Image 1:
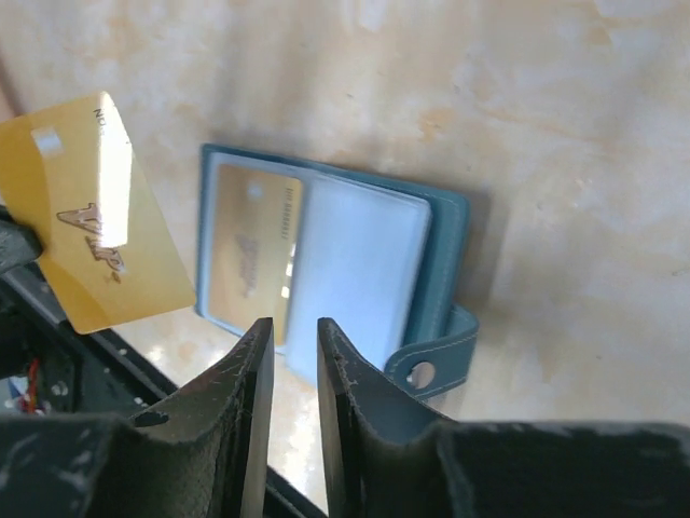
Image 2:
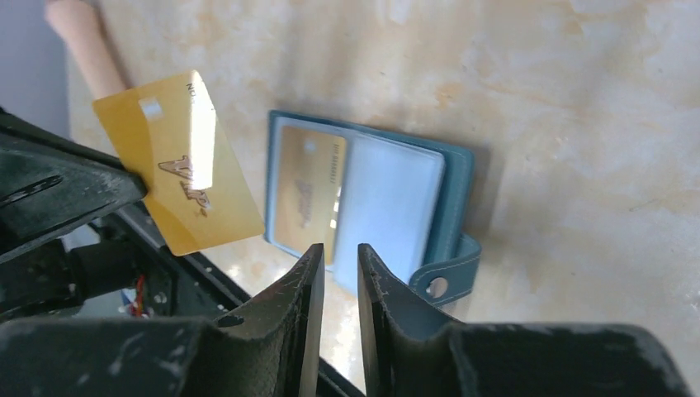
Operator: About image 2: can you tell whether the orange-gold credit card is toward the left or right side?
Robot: left
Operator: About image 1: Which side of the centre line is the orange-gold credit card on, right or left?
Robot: left
